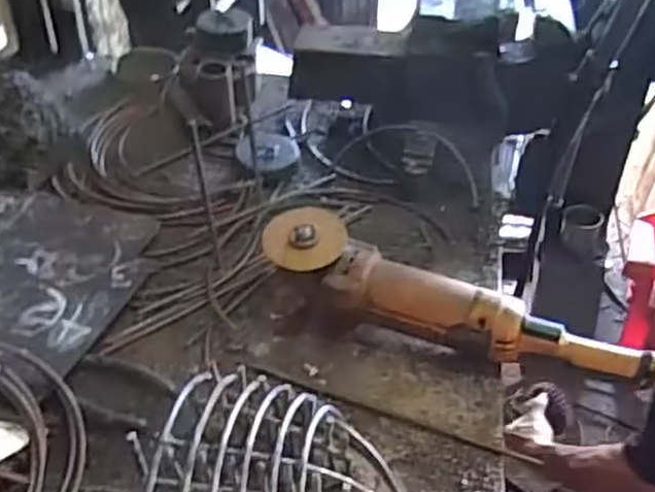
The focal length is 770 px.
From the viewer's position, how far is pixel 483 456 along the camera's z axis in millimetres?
637

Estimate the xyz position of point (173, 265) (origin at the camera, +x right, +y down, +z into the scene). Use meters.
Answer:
(-0.158, 0.022, 0.815)

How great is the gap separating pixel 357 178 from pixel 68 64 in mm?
475

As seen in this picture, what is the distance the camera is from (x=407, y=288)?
0.705m

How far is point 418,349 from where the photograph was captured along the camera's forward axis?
2.404 ft

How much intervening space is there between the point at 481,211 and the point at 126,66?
551 mm

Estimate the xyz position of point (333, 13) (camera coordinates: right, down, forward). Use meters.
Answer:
(0.027, -0.753, 2.546)

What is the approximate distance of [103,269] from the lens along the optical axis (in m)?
0.799

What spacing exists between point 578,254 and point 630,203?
1.731ft

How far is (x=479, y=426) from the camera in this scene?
0.665 m

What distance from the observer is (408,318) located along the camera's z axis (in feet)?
2.326

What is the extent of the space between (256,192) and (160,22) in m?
0.945

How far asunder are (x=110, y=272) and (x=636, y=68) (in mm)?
1230

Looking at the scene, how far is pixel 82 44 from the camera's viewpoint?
3.686 ft

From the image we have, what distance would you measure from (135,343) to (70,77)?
49.8 centimetres

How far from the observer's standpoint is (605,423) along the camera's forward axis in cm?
167.3

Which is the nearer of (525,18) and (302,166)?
(525,18)

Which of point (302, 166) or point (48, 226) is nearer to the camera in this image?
point (48, 226)

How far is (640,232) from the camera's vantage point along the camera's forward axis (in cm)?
183.0

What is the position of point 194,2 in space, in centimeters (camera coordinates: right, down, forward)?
(-27.3, -50.5, 165.2)
